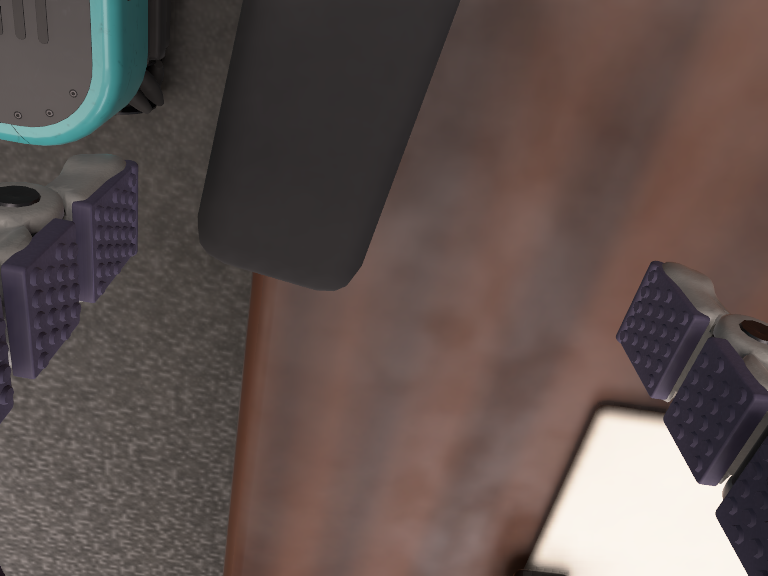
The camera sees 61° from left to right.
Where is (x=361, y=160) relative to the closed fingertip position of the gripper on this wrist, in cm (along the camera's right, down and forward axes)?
(-0.8, -2.2, 0.1)

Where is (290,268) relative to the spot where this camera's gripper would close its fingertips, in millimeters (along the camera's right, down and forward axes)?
(-26, 3, 17)

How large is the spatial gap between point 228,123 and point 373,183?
36mm

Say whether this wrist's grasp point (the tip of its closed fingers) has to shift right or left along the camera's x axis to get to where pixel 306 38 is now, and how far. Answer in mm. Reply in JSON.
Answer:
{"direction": "left", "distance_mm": 19}

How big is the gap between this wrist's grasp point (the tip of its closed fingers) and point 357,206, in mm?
17

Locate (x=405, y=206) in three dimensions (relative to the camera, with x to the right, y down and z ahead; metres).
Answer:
(0.006, -0.024, 0.194)

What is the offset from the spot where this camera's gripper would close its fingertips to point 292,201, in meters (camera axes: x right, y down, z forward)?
(-0.024, -0.013, 0.007)

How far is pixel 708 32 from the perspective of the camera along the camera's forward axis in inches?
6.61

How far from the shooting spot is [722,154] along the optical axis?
185mm

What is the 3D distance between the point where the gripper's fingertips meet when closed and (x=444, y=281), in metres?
0.061

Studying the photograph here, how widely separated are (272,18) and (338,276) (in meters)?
0.064

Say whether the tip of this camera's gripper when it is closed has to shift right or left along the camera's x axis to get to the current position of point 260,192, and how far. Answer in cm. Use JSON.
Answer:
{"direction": "left", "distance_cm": 3.2}

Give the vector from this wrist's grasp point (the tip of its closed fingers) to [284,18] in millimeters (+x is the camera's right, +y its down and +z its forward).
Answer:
(-23, -48, -15)

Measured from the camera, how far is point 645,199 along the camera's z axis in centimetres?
19.2

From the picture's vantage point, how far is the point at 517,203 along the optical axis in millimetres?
193

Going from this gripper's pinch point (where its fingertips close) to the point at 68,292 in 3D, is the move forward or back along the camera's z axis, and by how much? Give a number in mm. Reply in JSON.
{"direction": "back", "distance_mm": 36}

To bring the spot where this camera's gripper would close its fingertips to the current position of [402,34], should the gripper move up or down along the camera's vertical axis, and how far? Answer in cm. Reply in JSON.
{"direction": "up", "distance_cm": 4.6}

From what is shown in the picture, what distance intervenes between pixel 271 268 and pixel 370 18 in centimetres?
6.6

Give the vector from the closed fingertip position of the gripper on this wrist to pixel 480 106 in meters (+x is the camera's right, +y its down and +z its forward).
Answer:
(0.024, -0.042, 0.029)

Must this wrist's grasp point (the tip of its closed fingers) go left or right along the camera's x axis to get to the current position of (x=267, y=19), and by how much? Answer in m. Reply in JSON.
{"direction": "left", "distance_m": 0.027}
